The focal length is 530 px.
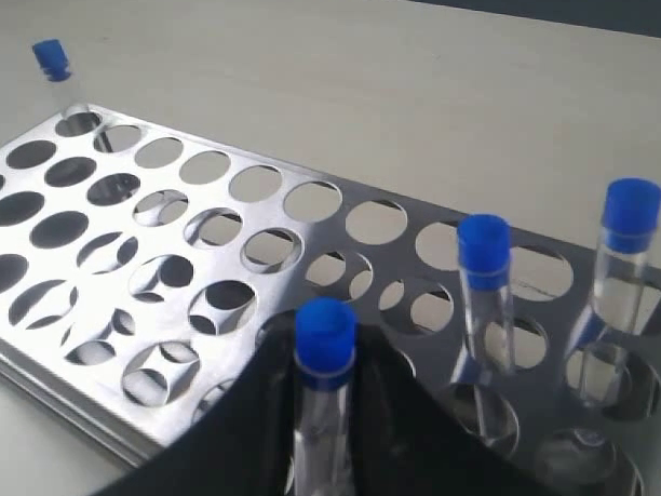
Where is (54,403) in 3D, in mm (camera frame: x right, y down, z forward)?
(-98, 55, 194)

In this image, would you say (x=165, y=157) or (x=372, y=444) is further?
(x=165, y=157)

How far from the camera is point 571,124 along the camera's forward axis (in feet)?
1.16

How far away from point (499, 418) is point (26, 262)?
157mm

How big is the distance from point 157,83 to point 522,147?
30.4cm

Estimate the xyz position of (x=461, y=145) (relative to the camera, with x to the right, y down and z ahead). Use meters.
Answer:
(0.087, -0.068, 0.350)

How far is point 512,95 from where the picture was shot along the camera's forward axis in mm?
386

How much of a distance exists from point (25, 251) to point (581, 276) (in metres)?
0.18

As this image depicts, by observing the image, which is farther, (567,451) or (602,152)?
(602,152)

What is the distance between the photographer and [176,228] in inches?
7.32

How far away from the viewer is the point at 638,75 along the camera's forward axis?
388 mm

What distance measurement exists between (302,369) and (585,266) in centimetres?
9.8

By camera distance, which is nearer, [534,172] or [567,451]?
[567,451]

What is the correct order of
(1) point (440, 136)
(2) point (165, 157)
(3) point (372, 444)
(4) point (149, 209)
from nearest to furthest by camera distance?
(3) point (372, 444) → (4) point (149, 209) → (2) point (165, 157) → (1) point (440, 136)

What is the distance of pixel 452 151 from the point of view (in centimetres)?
34.6

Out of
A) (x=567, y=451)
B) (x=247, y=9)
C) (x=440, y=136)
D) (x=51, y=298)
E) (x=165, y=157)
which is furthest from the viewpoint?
(x=247, y=9)

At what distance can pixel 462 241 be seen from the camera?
0.12 meters

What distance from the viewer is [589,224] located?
289 mm

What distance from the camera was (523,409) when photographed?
0.428 feet

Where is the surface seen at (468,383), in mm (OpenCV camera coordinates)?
(34, 34, 136)

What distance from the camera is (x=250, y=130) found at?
0.39 metres

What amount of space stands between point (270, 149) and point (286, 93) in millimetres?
76

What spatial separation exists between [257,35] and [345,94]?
149 millimetres
